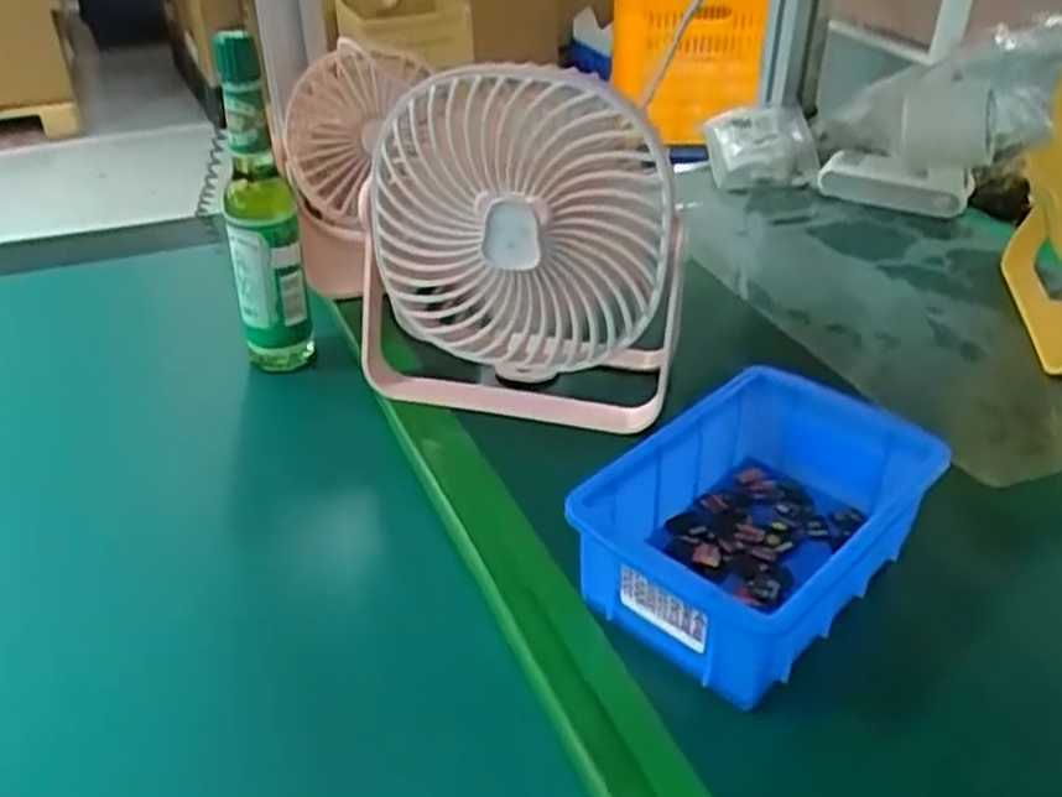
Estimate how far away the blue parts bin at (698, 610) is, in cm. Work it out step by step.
Edge pixels: (851, 396), (635, 636)
True span ≈ 13.3 cm
Span in pixels = √((851 - 635)² + (636 - 396)²) = 323 px
Focal length ≈ 940 px
Distance from the camera = focal length × true span / span in pixels = 940 × 13.3 / 323 = 38.7 cm
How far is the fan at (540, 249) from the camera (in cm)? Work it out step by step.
Edge pixels: (524, 64), (526, 420)
True span ≈ 18.1 cm
Span in pixels = √((526 - 524)² + (420 - 64)²) = 356 px
Distance from the camera = focal length × true span / span in pixels = 940 × 18.1 / 356 = 47.8 cm
